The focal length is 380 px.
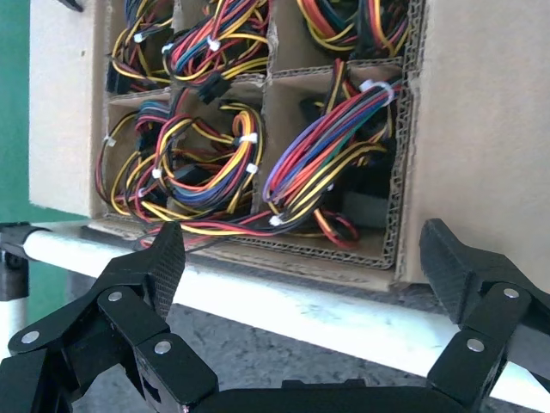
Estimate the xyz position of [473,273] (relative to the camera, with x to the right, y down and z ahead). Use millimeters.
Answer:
(61, 21, 114)

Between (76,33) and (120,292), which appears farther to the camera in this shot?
(76,33)

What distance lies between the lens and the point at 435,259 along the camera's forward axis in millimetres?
138

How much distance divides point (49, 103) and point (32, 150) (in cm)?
6.0

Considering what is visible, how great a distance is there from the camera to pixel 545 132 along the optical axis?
144 mm

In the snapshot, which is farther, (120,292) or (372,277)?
(372,277)

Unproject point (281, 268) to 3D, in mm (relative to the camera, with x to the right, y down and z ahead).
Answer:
(3, 33, 198)

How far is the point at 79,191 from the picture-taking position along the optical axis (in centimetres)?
31.5

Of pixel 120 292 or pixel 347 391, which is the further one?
pixel 120 292

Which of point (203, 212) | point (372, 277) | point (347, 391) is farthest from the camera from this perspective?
point (203, 212)

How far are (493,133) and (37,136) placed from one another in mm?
388

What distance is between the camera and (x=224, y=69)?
225 mm

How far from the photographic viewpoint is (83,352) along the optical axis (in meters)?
0.099

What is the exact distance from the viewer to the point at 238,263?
9.18 inches

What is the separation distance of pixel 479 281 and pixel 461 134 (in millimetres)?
69

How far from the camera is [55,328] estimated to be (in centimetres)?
9.6

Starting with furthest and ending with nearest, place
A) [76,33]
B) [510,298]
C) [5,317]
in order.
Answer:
[5,317] > [76,33] > [510,298]

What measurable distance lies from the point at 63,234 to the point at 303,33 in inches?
10.49

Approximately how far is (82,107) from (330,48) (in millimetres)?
207

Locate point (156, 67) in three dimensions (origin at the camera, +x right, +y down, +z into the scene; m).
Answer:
(-0.090, -0.106, 0.286)

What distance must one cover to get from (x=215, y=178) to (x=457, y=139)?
127mm

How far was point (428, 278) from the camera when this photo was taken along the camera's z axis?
0.145 m

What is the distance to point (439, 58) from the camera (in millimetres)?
154
